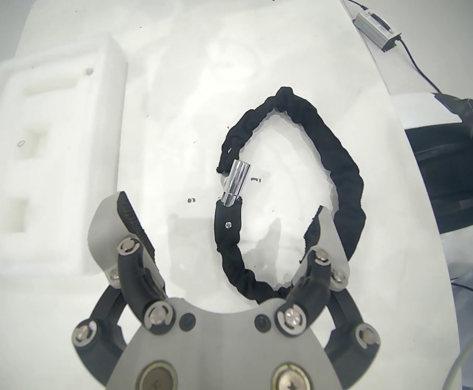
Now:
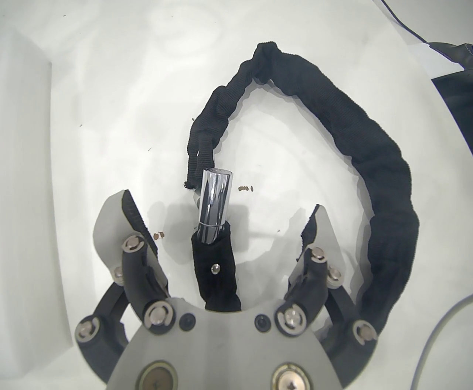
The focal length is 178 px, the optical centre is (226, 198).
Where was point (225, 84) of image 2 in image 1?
[254, 108]
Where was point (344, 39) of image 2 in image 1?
[343, 90]
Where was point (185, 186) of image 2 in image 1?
[217, 170]
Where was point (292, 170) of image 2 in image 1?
[289, 173]
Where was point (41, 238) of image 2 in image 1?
[109, 187]
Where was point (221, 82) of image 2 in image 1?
[251, 106]
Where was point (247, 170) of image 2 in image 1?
[259, 167]
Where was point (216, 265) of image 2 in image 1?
[229, 223]
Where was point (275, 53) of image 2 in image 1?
[290, 95]
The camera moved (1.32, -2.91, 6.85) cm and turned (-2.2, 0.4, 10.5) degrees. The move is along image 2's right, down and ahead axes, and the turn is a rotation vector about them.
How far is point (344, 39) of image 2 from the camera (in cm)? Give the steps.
Same point in image 1: (343, 90)
Lens distortion: too large to triangulate
Depth ~ 16.0 cm
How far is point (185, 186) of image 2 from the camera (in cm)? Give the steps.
Same point in image 1: (217, 170)
Lens distortion: small
Without the rotation = (217, 170) rotated by (2.2, -0.4, -10.5) degrees = (210, 165)
Shift in x = 210 - 185 = 25 px
Pixels from centre = 210 - 226 = -16 px
Depth = (focal length * move right - pixels from centre * move ahead) / shift = (178 * 1.32 - (-16) * 6.85) / 25 = (234.96 - (-109.6)) / 25 = 344.56 / 25 = 13.8 cm
